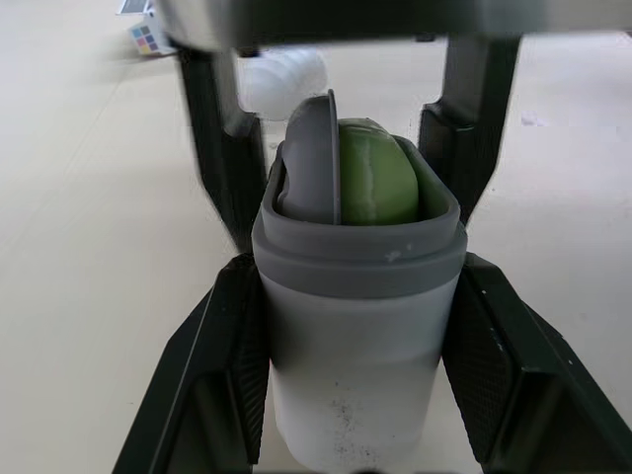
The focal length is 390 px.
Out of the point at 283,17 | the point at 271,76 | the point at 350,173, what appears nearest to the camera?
the point at 283,17

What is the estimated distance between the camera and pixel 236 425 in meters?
0.065

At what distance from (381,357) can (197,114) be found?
61 millimetres

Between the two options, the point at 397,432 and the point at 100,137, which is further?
the point at 100,137

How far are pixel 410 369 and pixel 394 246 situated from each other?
0.097 ft

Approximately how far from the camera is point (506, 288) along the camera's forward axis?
2.78 inches

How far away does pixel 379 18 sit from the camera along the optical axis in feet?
0.162

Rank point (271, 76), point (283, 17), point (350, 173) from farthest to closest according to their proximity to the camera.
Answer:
point (271, 76) → point (350, 173) → point (283, 17)

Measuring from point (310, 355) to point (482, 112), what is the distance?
0.204ft

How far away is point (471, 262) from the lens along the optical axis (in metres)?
0.079

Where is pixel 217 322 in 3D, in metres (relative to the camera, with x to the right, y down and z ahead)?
(-0.017, 0.015, 0.066)

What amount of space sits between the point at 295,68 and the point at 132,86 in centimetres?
14.0

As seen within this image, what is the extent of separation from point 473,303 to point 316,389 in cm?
3.6

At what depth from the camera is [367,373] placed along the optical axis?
74mm

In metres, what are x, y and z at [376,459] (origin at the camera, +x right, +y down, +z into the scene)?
(0.014, 0.053, 0.091)

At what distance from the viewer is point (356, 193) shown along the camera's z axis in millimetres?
69

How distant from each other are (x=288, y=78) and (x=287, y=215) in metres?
0.184

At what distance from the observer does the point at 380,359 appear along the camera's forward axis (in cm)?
7.2

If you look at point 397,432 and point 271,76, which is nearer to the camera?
point 397,432

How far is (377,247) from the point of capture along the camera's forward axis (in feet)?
0.204

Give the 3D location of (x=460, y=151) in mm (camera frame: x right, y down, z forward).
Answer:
(31, -19, 84)

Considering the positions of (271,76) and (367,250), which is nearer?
(367,250)

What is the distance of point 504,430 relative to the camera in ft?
0.206
